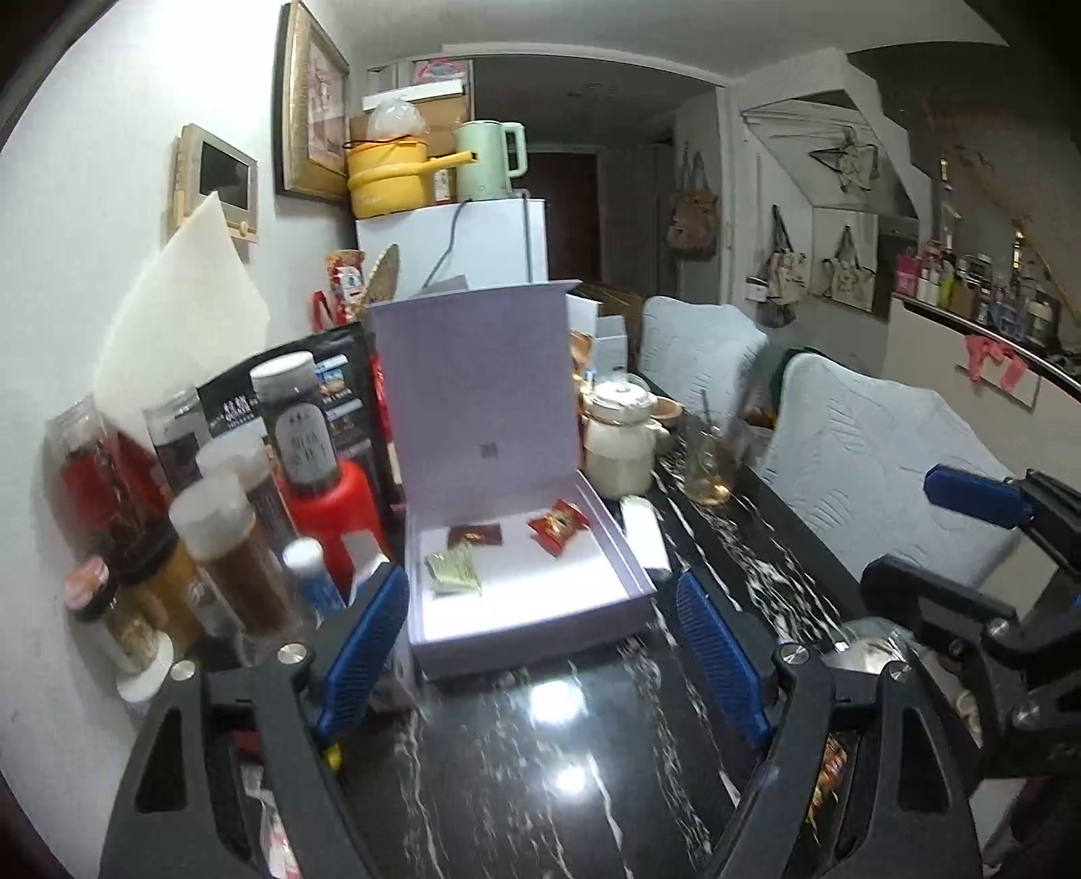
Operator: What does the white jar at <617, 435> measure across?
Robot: approximately 86 mm
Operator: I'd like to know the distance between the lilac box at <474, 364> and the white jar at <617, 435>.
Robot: approximately 190 mm
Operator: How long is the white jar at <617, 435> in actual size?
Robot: approximately 153 mm
